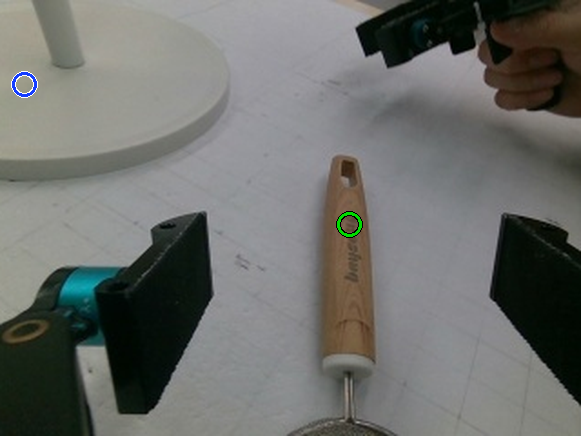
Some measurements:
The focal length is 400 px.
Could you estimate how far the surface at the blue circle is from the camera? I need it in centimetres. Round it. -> Estimated at 24 cm.
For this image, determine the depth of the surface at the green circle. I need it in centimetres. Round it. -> I'd estimate 19 cm.
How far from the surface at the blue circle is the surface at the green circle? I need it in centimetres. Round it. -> 21 cm
